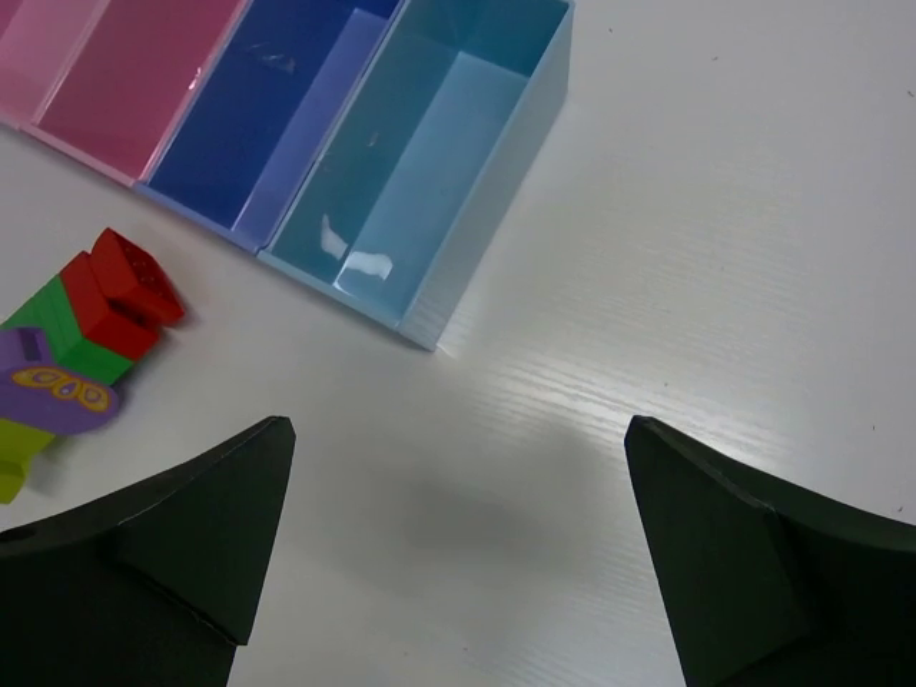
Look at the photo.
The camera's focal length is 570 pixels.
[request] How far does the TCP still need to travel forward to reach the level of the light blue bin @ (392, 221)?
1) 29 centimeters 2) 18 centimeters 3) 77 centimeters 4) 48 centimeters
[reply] 2)
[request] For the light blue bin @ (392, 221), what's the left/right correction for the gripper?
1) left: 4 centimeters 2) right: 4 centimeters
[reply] 1)
